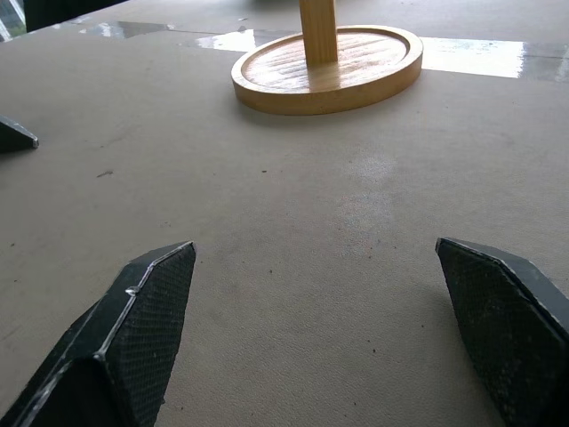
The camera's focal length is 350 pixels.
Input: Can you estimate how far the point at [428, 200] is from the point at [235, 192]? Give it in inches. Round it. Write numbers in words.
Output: three inches
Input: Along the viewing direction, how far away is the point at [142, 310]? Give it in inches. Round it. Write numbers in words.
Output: three inches
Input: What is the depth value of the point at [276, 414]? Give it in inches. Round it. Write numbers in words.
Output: three inches
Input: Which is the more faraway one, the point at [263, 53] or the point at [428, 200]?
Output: the point at [263, 53]
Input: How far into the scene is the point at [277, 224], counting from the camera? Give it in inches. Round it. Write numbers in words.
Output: five inches
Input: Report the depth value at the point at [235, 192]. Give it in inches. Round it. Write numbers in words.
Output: six inches
